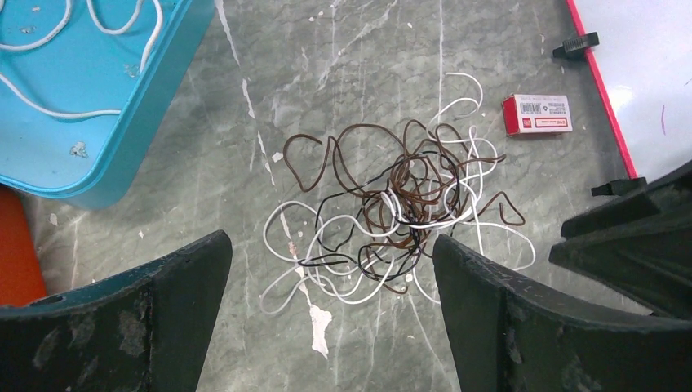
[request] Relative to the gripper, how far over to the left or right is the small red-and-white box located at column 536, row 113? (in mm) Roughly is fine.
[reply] 188 mm right.
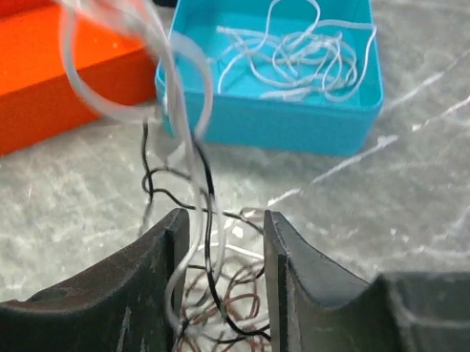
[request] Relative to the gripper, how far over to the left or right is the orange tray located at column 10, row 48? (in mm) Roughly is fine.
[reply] 228 mm left.
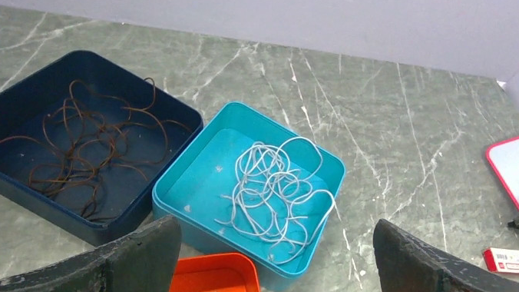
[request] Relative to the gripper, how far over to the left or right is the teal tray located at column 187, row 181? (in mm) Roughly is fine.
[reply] 124 mm left.
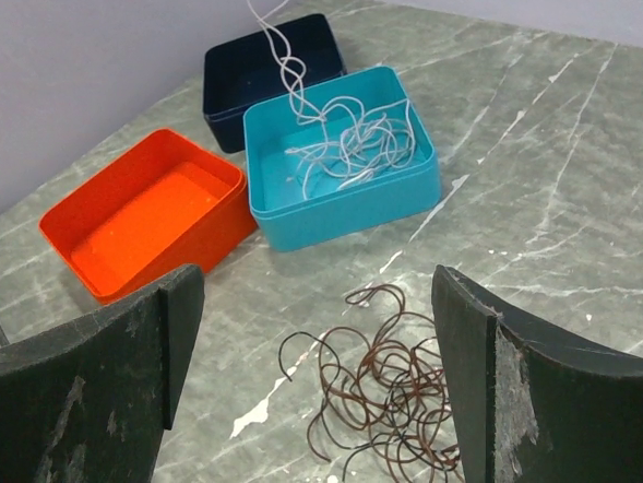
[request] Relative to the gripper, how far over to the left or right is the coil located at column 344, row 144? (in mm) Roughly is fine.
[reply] 15 mm right.
